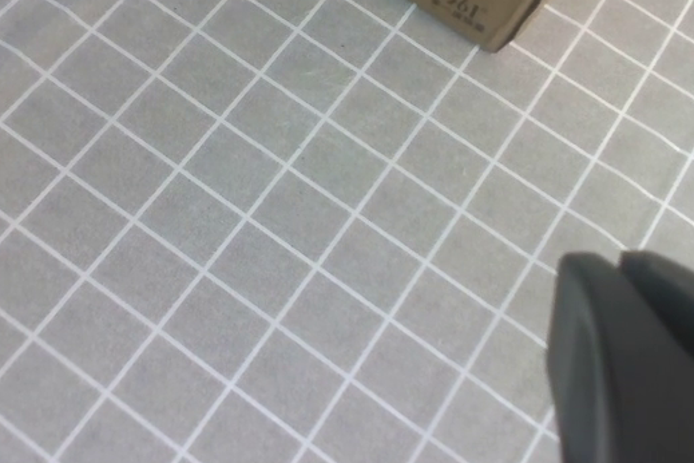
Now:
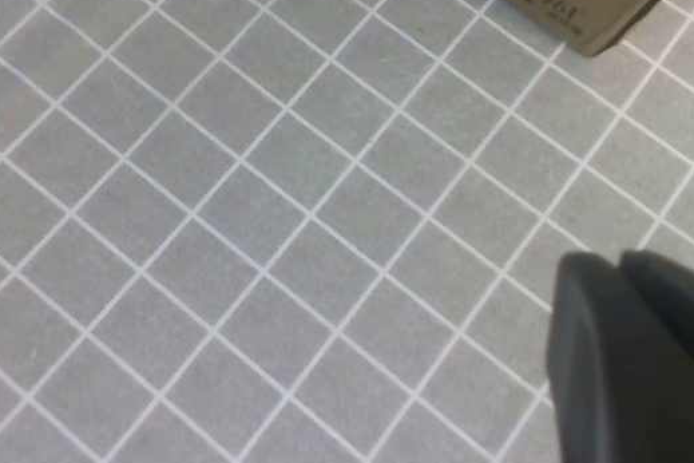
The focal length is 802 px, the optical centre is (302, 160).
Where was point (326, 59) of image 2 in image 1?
[256, 74]
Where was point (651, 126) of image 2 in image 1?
[553, 125]
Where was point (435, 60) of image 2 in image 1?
[356, 73]
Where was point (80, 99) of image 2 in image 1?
[22, 117]
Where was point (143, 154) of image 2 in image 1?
[85, 166]
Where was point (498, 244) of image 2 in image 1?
[420, 236]
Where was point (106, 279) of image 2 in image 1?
[51, 284]
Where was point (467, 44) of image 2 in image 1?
[385, 57]
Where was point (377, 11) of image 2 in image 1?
[302, 29]
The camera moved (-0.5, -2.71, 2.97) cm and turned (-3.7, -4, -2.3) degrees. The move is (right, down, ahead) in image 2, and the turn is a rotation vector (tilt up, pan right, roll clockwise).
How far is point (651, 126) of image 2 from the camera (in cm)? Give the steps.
Same point in image 1: (553, 125)
Lens distortion: small
With the camera's turn undone = (553, 125) rotated by (3.7, 4, 2.3) degrees = (620, 83)
Shift in y = 83 - 126 = -43 px
Pixels from centre = 83 - 160 = -77 px
Depth = (focal length * move down - pixels from centre * move ahead) / shift = (802 * (-2.71) - (-77) * 2.97) / (-43) = (-2173.42 - (-228.69)) / (-43) = -1944.73 / (-43) = 45.2 cm
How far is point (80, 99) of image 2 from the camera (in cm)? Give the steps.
Same point in image 1: (22, 117)
Lens distortion: small
With the camera's turn undone = (22, 117) rotated by (3.7, 4, 2.3) degrees = (85, 56)
Shift in y = 56 - 99 = -43 px
Pixels from centre = 56 - 160 = -104 px
Depth = (focal length * move down - pixels from centre * move ahead) / shift = (802 * (-2.71) - (-104) * 2.97) / (-43) = (-2173.42 - (-308.88)) / (-43) = -1864.54 / (-43) = 43.4 cm
